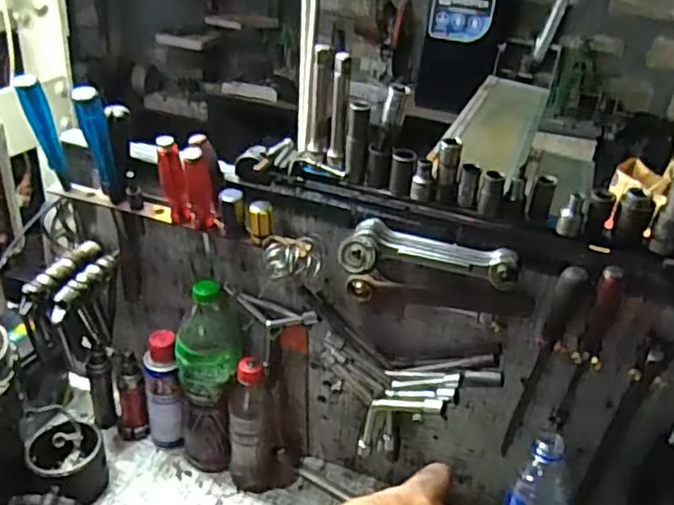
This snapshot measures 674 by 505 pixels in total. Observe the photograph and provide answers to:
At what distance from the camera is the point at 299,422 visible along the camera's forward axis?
836mm

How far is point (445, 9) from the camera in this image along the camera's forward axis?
2.753 metres

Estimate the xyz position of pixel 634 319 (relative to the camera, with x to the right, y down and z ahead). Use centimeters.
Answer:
(28.1, 6.3, 59.4)

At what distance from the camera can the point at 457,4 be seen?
2.722 metres

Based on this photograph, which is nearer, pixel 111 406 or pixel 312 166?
pixel 312 166

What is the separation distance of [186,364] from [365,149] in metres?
0.340

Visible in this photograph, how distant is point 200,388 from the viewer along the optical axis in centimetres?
76.2

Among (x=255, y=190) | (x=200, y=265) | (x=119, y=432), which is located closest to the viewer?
(x=255, y=190)

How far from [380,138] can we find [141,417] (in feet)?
1.728

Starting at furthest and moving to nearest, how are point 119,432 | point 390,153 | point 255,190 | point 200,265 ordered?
point 119,432
point 200,265
point 255,190
point 390,153

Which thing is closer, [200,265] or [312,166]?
[312,166]

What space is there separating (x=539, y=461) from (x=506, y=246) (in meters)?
0.222

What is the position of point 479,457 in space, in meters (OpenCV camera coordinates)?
(0.172, 0.247, 0.758)

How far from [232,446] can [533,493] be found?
35.6 centimetres

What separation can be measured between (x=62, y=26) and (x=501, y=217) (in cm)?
109.2

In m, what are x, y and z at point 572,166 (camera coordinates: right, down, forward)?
(0.464, -0.170, 1.243)

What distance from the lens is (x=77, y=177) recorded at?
29.79 inches

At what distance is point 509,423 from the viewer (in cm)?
71.2

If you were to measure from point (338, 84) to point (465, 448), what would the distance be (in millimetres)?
451

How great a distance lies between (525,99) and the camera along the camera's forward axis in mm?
1130

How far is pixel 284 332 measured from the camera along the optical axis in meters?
0.762

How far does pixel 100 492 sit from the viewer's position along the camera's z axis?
0.799m
